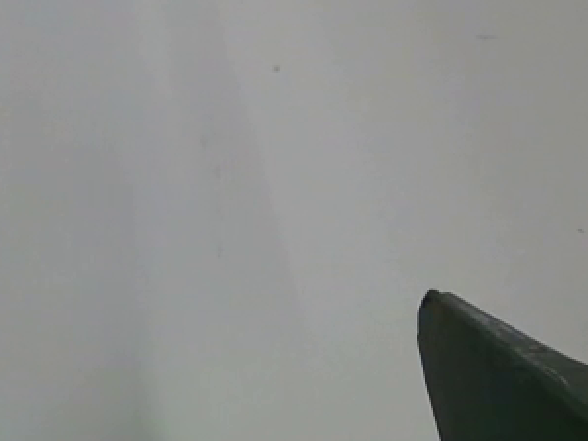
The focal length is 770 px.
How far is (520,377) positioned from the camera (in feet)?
0.355

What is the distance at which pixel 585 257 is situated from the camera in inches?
12.89

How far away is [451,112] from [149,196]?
0.146m

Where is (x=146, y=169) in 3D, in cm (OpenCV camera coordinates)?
(-6.5, -2.2, 33.0)

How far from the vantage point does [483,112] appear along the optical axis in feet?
1.202

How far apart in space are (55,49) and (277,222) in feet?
0.474

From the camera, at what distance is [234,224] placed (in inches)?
12.55

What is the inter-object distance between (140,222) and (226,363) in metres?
0.072

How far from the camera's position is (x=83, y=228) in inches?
12.23

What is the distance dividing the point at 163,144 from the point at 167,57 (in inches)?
2.12

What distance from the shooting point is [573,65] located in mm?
389

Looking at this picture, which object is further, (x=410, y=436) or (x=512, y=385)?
(x=410, y=436)

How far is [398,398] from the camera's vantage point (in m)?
0.285

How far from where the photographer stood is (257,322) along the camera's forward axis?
29.6 centimetres

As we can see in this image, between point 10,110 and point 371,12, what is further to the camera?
point 371,12

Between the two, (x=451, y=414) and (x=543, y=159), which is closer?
(x=451, y=414)

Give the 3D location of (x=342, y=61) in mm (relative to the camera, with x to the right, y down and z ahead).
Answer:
(22, -77, 377)

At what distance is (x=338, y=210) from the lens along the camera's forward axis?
32.8cm

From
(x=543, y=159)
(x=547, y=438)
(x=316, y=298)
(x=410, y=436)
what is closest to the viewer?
(x=547, y=438)

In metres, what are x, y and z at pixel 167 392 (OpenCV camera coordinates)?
(-0.046, 0.063, 0.276)

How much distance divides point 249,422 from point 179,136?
0.135 metres

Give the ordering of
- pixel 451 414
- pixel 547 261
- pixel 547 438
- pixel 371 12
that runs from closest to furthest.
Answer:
pixel 547 438, pixel 451 414, pixel 547 261, pixel 371 12

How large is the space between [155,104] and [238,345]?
4.97 inches
